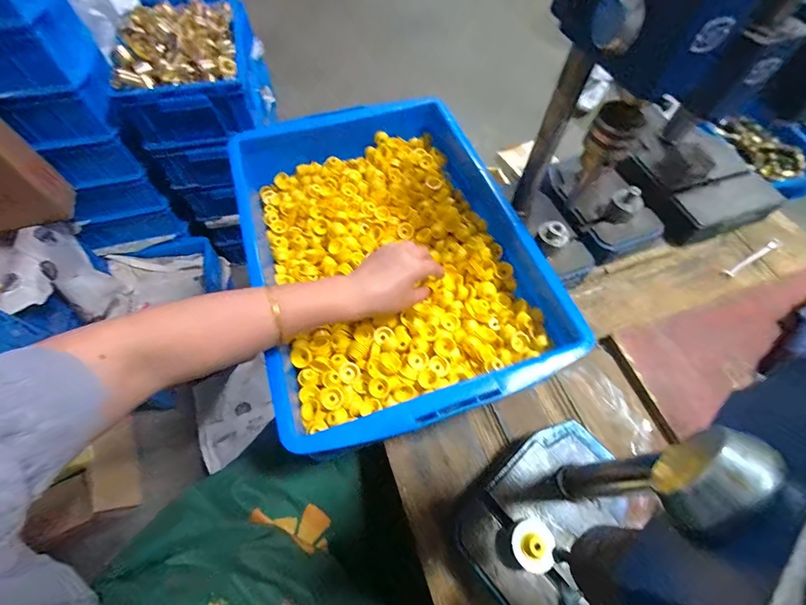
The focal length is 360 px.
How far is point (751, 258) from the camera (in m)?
0.597
